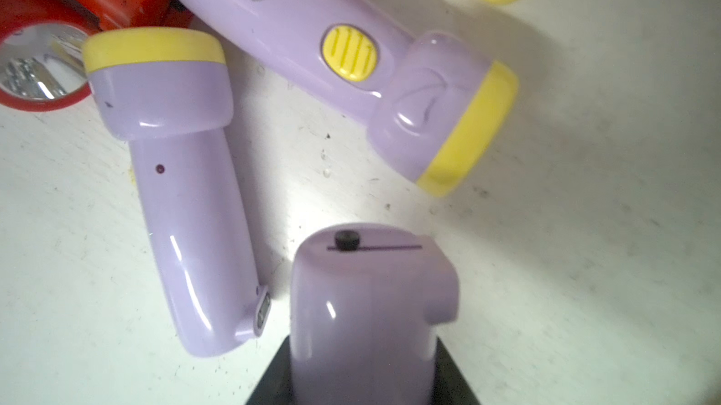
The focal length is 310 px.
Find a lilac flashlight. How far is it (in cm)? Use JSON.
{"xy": [368, 298], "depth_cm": 6.4}
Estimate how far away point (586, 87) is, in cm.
11.8
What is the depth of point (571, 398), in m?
0.140
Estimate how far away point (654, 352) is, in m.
0.131
